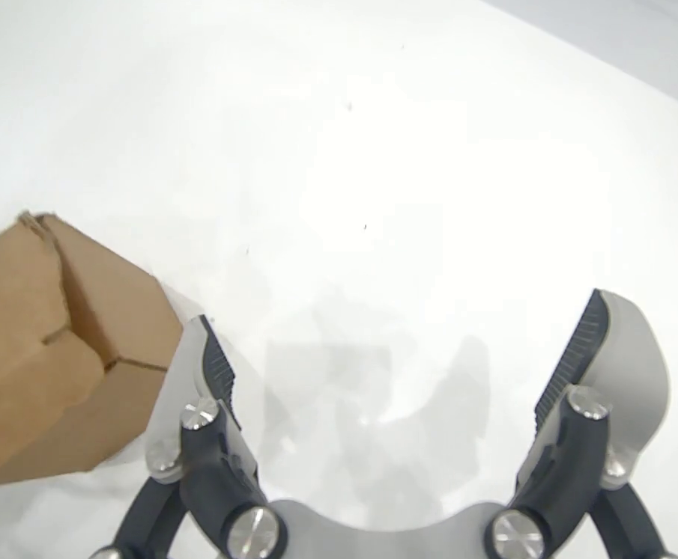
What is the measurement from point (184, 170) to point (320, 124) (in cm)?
10.4

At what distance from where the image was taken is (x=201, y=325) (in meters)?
0.110

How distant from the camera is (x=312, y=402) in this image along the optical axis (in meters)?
0.202

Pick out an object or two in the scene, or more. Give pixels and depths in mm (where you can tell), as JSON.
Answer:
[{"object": "carton", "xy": [19, 364]}, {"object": "table", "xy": [416, 139], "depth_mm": 269}]

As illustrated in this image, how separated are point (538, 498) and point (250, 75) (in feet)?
1.094

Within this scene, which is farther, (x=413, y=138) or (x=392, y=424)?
(x=413, y=138)

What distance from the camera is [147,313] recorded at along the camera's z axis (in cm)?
18.0

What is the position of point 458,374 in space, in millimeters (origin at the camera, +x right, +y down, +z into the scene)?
(73, 56, 203)

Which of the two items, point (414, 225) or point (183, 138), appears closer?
point (414, 225)

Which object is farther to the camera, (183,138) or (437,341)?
(183,138)

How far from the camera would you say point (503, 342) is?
8.18 inches

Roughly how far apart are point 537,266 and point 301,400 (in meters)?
0.173

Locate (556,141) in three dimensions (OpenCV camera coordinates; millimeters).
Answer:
(171, -108, 263)

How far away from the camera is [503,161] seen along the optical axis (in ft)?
0.846

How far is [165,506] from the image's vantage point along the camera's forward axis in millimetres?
79

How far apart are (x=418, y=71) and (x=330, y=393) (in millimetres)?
264

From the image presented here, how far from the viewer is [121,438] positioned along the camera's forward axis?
0.615 feet

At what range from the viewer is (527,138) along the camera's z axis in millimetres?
265
